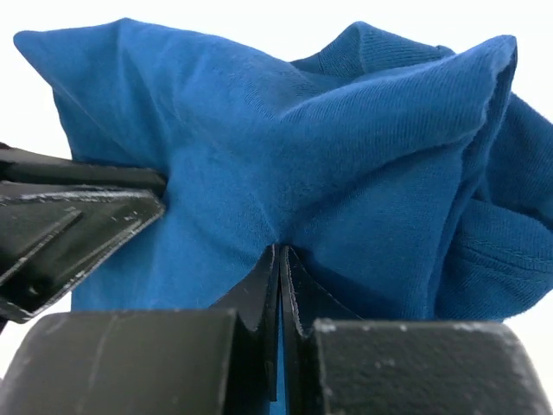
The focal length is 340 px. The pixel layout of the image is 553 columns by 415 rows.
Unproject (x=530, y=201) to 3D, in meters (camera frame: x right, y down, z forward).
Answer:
(0.077, -0.003, 0.104)

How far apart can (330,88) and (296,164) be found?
0.03 m

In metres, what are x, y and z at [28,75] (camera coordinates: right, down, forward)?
(-0.204, -0.109, 0.267)

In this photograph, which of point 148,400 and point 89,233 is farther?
point 89,233

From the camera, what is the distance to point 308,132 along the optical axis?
0.10 metres

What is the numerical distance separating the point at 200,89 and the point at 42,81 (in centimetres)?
21.2

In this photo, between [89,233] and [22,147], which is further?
[22,147]

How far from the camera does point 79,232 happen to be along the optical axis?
156mm

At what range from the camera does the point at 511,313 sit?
0.348 ft

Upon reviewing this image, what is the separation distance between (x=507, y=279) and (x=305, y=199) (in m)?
0.07

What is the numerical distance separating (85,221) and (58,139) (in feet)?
0.49

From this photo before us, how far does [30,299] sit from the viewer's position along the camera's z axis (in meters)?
0.16

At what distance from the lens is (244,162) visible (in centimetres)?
12.6

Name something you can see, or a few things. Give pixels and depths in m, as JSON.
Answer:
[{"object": "shirt", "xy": [328, 147], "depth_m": 0.103}]

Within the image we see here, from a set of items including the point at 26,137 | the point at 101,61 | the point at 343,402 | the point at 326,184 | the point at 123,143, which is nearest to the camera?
the point at 343,402

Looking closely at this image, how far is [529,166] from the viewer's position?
10.2cm

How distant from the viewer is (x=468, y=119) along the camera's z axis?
0.08 metres

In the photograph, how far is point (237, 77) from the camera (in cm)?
11.7
